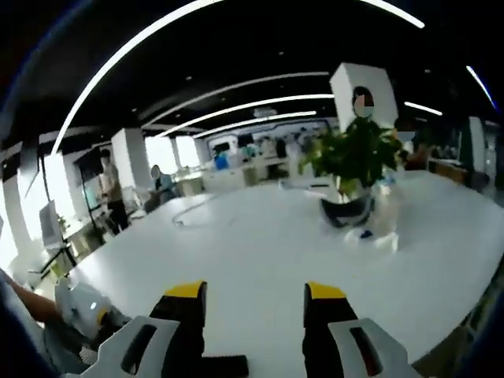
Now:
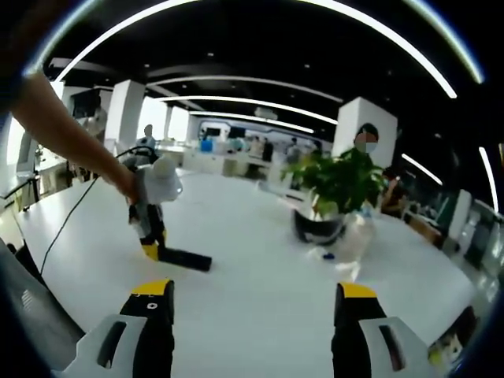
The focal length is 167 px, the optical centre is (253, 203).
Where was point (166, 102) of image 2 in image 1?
[167, 136]
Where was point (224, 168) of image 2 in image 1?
[245, 179]
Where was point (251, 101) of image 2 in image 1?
[246, 106]
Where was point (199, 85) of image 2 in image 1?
[191, 109]
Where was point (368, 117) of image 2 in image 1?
[358, 80]
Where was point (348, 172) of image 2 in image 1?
[360, 143]
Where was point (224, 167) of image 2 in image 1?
[245, 177]
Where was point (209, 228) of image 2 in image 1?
[247, 243]
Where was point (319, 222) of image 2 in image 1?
[348, 203]
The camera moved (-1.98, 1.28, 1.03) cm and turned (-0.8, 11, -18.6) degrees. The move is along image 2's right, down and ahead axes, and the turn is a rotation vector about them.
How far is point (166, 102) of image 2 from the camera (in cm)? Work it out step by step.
Same point in image 1: (167, 136)
Lens distortion: too large to triangulate
Depth by eye ≈ 427.6 cm
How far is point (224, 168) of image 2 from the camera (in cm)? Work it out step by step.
Same point in image 1: (245, 179)
Lens distortion: small
With the camera's turn undone = (245, 179) rotated by (0.8, -11, 18.6) degrees = (221, 169)
Shift in x = 221 - 224 = -3 px, too small to triangulate
Depth by eye ≈ 279.8 cm
